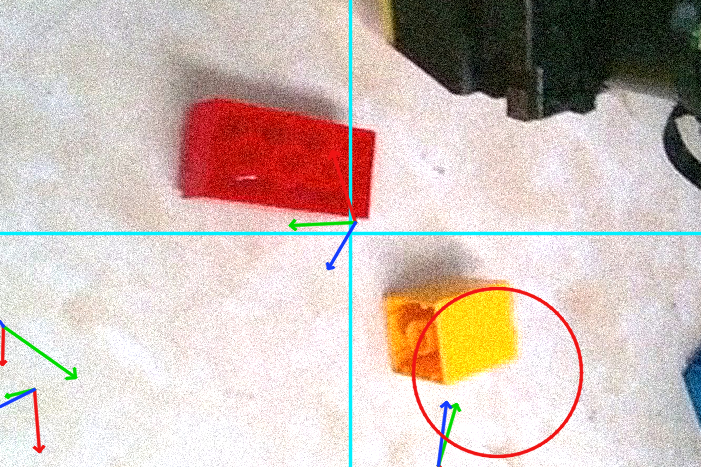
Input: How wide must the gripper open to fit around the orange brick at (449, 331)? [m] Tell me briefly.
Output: I'd estimate 0.05 m.
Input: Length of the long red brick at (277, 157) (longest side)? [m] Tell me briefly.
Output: close to 0.07 m
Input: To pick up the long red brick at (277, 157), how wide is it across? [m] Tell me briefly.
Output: I'd say 0.03 m.
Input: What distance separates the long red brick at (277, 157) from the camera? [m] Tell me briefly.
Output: Estimated at 0.27 m.
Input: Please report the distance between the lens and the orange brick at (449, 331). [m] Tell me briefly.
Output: 0.30 m from the camera.
